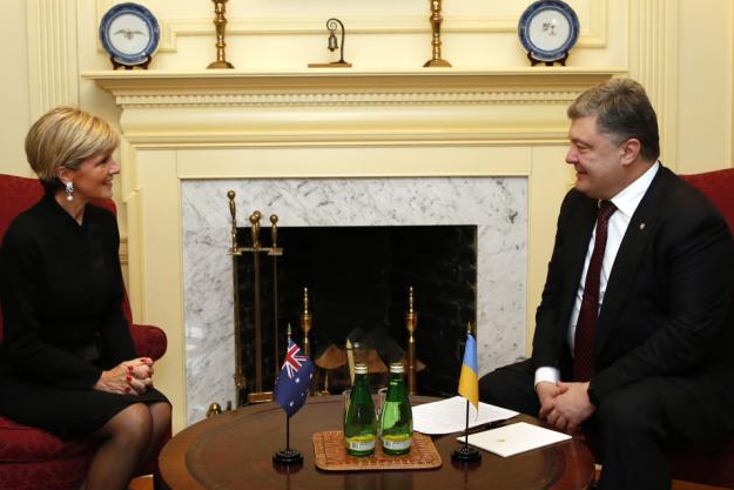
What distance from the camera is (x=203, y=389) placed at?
4.20 meters

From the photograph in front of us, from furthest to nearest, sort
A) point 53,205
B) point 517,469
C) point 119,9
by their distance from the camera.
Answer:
point 119,9
point 53,205
point 517,469

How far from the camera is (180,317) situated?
4148 mm

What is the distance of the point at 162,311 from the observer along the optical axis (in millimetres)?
4144

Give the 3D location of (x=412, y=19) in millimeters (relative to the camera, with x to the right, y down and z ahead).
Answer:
(174, -857, 4193)

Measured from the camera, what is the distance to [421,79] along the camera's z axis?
403cm

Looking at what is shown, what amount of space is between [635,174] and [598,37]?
153 centimetres

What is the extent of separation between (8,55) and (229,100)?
2.92 ft

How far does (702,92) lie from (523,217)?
877mm

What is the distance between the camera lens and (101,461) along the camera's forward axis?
2832 mm

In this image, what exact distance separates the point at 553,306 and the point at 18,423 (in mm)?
1463

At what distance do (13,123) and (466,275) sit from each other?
184 centimetres

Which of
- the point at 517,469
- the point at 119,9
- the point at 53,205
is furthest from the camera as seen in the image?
the point at 119,9

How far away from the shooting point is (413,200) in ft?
13.7

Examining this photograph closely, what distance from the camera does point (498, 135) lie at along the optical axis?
13.6ft

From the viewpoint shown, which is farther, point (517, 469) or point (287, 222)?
point (287, 222)

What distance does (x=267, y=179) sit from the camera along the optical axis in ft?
13.6

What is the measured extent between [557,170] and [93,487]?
2152mm

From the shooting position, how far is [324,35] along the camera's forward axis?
4.19m

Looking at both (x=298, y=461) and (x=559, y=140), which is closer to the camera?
(x=298, y=461)

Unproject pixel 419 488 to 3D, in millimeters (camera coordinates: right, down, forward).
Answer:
(105, 482, 2206)

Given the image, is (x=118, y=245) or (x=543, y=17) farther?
(x=543, y=17)

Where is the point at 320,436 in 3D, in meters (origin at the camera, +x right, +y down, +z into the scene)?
(-0.11, 0.43, 2.50)
